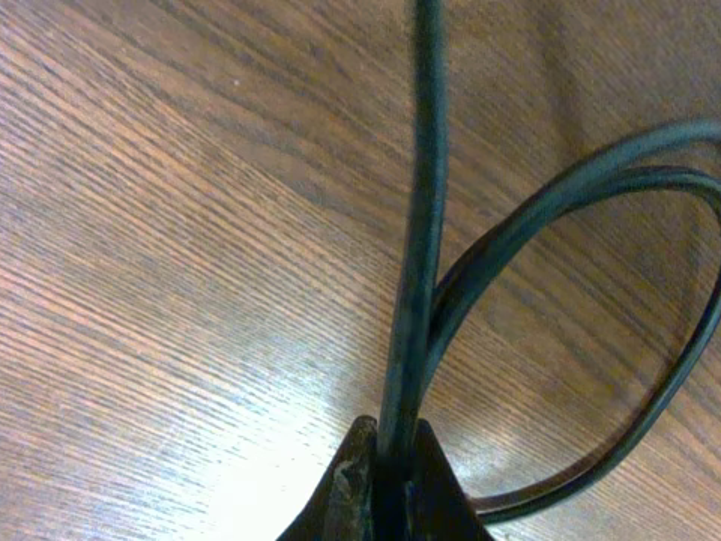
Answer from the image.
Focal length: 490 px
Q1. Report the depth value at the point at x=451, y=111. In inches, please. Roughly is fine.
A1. about 5 inches

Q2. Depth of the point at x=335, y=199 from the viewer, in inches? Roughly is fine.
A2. about 5 inches

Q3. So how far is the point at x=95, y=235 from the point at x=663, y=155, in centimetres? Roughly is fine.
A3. about 16 centimetres

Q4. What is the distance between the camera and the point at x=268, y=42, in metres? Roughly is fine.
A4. about 0.12 metres

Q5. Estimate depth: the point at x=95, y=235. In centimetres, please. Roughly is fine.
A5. about 12 centimetres

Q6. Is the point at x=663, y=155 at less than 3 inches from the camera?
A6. no

